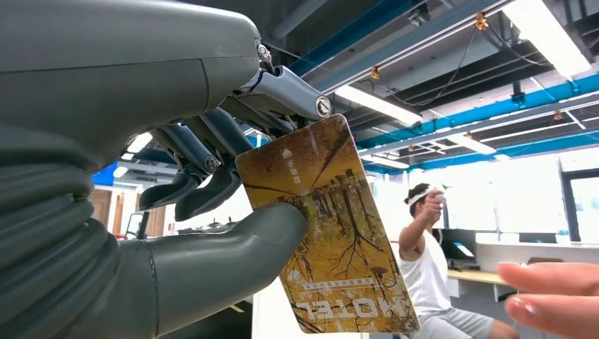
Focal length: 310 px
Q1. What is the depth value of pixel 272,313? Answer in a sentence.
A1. The camera is 41.4 cm from pixel 272,313.

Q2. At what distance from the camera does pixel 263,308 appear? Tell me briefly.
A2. Around 40.7 cm.

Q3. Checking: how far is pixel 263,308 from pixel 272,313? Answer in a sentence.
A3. I get 1.6 cm.

